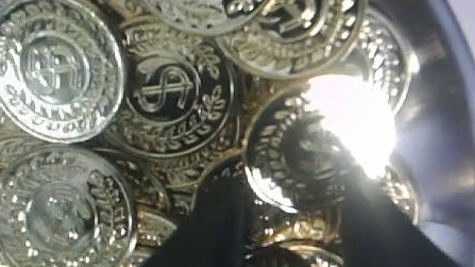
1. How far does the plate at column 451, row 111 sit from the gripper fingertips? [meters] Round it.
0.04
